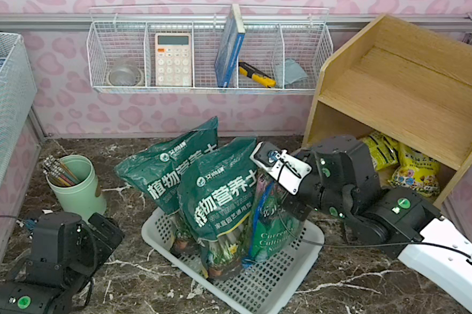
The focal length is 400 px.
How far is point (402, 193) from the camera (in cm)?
51.7
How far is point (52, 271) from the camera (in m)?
0.528
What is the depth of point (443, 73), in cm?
89.7
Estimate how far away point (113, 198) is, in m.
1.089
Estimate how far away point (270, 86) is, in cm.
97.4
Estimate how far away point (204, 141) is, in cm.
84.1
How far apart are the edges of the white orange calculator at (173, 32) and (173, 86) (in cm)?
12.8
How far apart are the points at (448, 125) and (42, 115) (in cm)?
107.2
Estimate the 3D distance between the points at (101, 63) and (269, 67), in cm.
43.4
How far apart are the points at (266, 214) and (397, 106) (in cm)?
37.3
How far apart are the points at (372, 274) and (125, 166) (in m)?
0.621
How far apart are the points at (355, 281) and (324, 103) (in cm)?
41.9
